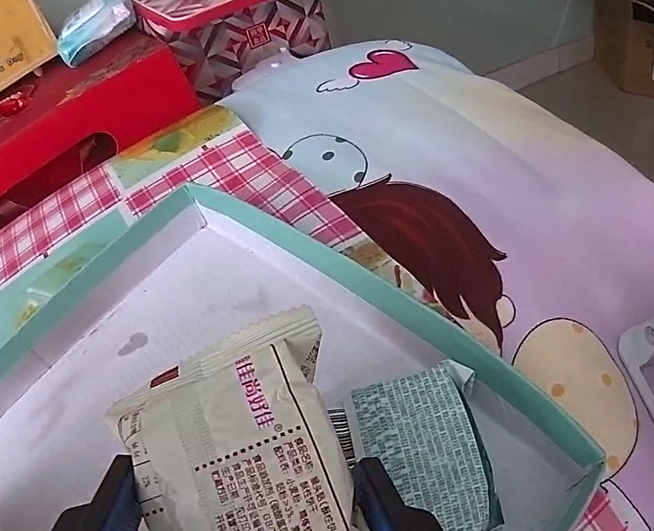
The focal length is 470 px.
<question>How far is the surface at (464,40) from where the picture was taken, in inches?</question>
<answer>36.9</answer>
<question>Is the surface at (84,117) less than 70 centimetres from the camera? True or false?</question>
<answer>True.</answer>
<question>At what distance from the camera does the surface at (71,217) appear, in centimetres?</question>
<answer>28.0</answer>
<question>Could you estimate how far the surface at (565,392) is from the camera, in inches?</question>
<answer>6.5</answer>
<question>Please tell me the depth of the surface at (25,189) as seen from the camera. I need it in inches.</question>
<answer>14.4</answer>
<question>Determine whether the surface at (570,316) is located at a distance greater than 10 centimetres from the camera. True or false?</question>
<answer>True.</answer>
